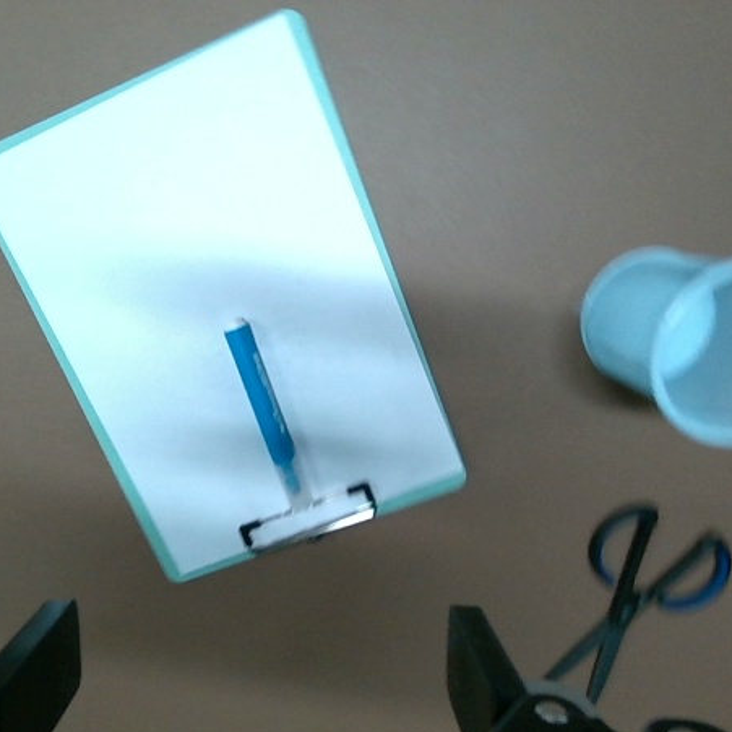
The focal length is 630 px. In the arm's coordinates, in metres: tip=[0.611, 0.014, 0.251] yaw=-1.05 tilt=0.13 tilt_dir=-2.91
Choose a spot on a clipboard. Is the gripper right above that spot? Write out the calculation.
Clipboard: pixel (193, 202)
Where the gripper would land: (304, 391)
Error right in the image ≈ -0.065 m
Error up in the image ≈ 0.119 m
Image right, in the arm's axes = (cos(yaw), sin(yaw)) = (cos(-1.05), sin(-1.05)) = (0.498, -0.867)
Image up, in the arm's axes = (-sin(yaw), cos(yaw)) = (0.867, 0.498)
Move = error right * image right + error up * image up = -0.065 * (0.498, -0.867) + 0.119 * (0.867, 0.498) = (0.071, 0.116) m
Target = tip + move = (0.611, 0.014) + (0.071, 0.116) = (0.682, 0.130) m
Distance to move = sqrt(0.071^2 + 0.116^2) = 0.136 m
Lined up (within 0.02 m)? 0.136 >= 0.02, so no
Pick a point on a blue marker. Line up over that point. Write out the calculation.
Blue marker: pixel (239, 333)
Where the gripper would land: (304, 391)
Error right in the image ≈ -0.039 m
Error up in the image ≈ 0.041 m
Image right, in the arm's axes = (cos(yaw), sin(yaw)) = (cos(-1.05), sin(-1.05)) = (0.498, -0.867)
Image up, in the arm's axes = (-sin(yaw), cos(yaw)) = (0.867, 0.498)
Move = error right * image right + error up * image up = -0.039 * (0.498, -0.867) + 0.041 * (0.867, 0.498) = (0.016, 0.054) m
Target = tip + move = (0.611, 0.014) + (0.016, 0.054) = (0.627, 0.068) m
Distance to move = sqrt(0.016^2 + 0.054^2) = 0.056 m
Lined up to begin with (within 0.02 m)? 0.056 >= 0.02, so no
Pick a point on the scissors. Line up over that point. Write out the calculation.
Scissors: pixel (628, 601)
Where the gripper would land: (304, 391)
Error right in the image ≈ 0.226 m
Error up in the image ≈ -0.153 m
Image right, in the arm's axes = (cos(yaw), sin(yaw)) = (cos(-1.05), sin(-1.05)) = (0.498, -0.867)
Image up, in the arm's axes = (-sin(yaw), cos(yaw)) = (0.867, 0.498)
Move = error right * image right + error up * image up = 0.226 * (0.498, -0.867) + (-0.153) * (0.867, 0.498) = (-0.020, -0.272) m
Target = tip + move = (0.611, 0.014) + (-0.020, -0.272) = (0.591, -0.258) m
Distance to move = sqrt((-0.020)^2 + (-0.272)^2) = 0.273 m
Lined up to begin with (within 0.02 m)? 0.273 >= 0.02, so no
